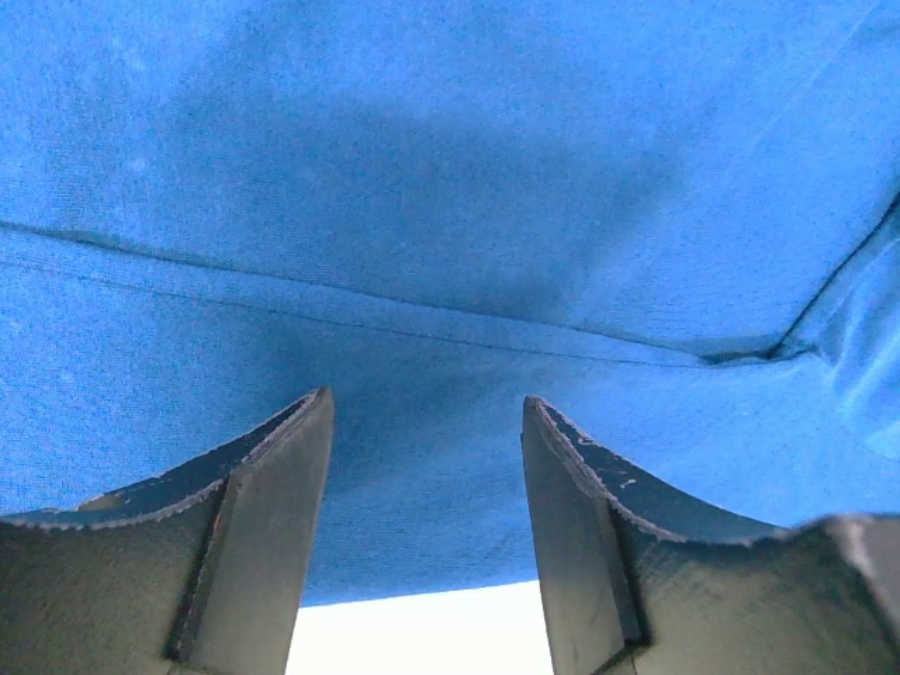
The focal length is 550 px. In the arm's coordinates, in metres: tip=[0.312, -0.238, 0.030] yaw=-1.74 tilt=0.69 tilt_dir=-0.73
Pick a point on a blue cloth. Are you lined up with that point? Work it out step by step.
Blue cloth: pixel (442, 211)
Where the gripper would land if lowered vertically: (408, 386)
Offset right in the image ≈ 0.011 m
Offset up in the image ≈ 0.051 m
Image right, in the arm's axes = (cos(yaw), sin(yaw)) = (cos(-1.74), sin(-1.74)) = (-0.168, -0.986)
Image up, in the arm's axes = (-sin(yaw), cos(yaw)) = (0.986, -0.168)
Move = offset right · image right + offset up · image up = 0.011 · (-0.168, -0.986) + 0.051 · (0.986, -0.168) = (0.048, -0.019) m
Goal = tip + move = (0.312, -0.238) + (0.048, -0.019) = (0.360, -0.257) m
Length of the move = √(0.048² + (-0.019)²) = 0.052 m
Lined up (within 0.02 m)? 0.052 ≥ 0.02, so no
